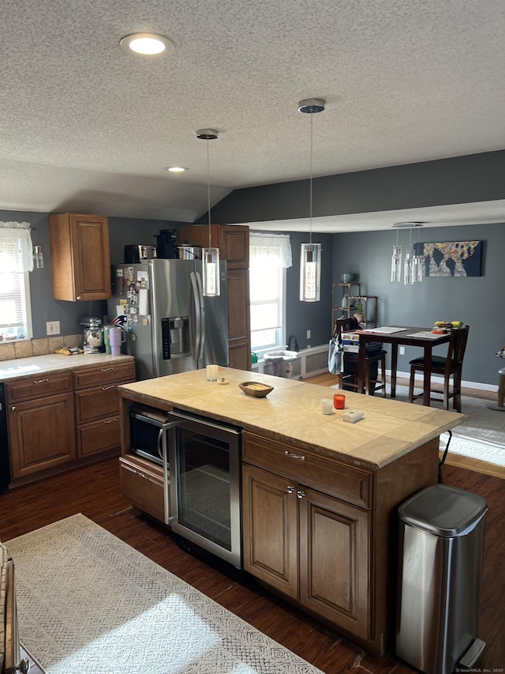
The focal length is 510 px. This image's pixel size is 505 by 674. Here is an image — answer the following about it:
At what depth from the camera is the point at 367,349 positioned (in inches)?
240

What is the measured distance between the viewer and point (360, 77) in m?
1.91

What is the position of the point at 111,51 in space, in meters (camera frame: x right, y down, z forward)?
(-0.46, -0.94, 1.66)

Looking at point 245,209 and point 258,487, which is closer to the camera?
point 258,487

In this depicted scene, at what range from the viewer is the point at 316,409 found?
9.00 feet

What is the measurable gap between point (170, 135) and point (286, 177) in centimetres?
164

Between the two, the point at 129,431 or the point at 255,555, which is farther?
the point at 129,431

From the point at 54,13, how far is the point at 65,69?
45cm

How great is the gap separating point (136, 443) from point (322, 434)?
4.90 ft

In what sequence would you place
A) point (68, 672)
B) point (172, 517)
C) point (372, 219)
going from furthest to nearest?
1. point (372, 219)
2. point (172, 517)
3. point (68, 672)

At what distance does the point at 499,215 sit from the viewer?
193 inches

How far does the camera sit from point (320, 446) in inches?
84.9

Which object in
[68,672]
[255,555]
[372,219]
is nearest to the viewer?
[68,672]

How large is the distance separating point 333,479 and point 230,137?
1924 mm

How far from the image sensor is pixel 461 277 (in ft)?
22.1

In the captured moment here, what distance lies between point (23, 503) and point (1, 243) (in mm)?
2130

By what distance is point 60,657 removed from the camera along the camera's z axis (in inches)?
85.9

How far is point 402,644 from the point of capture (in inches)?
83.4

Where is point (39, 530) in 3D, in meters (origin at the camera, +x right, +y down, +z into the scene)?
(-1.37, 1.24, 3.24)

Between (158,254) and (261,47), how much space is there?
3283 mm

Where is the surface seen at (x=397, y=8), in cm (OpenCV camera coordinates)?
(39, -89, 138)

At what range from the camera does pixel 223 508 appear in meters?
2.70
